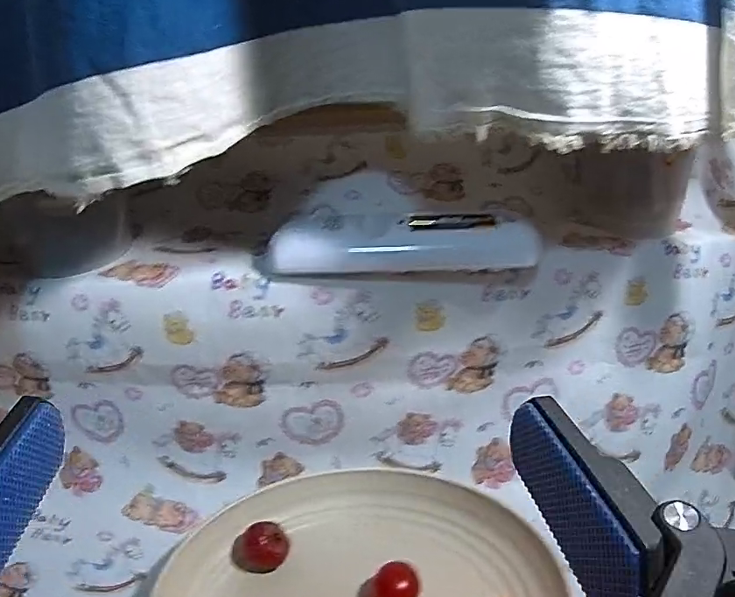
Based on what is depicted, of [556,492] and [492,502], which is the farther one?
[492,502]

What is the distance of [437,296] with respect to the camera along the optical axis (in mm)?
278

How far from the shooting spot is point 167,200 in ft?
1.15

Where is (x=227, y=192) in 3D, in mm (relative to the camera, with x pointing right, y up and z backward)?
(-95, 72, -353)

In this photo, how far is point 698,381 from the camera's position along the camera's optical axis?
0.30 m

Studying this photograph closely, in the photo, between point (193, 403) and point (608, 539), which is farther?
point (193, 403)

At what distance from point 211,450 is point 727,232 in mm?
364

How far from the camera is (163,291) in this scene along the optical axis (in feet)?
0.87

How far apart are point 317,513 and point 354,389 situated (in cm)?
7.4

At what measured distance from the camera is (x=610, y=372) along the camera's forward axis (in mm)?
307

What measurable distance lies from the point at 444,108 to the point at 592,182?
0.15m

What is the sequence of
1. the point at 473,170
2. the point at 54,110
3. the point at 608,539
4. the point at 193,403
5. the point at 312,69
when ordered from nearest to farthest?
the point at 608,539 < the point at 54,110 < the point at 312,69 < the point at 193,403 < the point at 473,170

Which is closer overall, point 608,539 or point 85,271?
point 608,539

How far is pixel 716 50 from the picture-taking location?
19.2 cm

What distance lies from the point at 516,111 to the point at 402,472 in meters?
0.20

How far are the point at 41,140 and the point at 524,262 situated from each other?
23.3cm

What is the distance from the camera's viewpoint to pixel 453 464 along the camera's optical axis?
0.32 metres

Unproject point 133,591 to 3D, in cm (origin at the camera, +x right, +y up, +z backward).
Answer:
(-11.8, -16.2, -23.8)

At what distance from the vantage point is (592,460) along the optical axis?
0.09 meters

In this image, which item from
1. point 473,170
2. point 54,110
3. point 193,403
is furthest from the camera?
point 473,170

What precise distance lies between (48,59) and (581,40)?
208mm

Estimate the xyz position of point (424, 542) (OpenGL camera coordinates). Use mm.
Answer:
(35, -134, -274)

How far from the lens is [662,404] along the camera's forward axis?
30.1 cm
